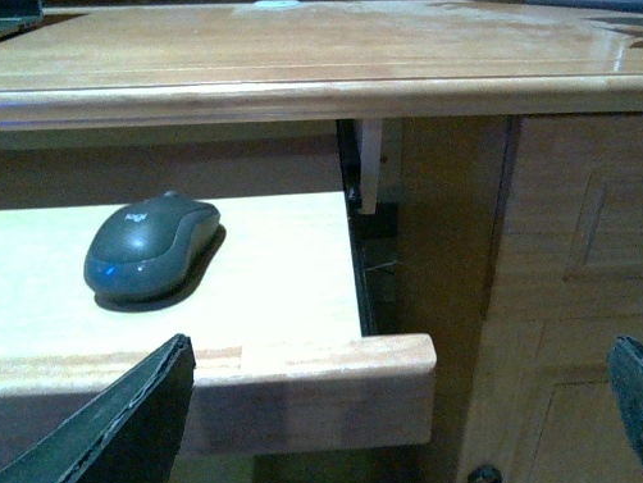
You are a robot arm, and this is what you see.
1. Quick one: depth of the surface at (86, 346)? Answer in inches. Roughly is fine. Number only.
10
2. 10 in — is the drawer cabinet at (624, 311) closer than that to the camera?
No.
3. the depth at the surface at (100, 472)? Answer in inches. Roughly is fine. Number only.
3
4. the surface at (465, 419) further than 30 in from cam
No.
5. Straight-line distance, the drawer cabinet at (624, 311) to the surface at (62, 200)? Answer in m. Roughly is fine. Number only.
0.48
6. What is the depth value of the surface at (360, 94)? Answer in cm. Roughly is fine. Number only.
35
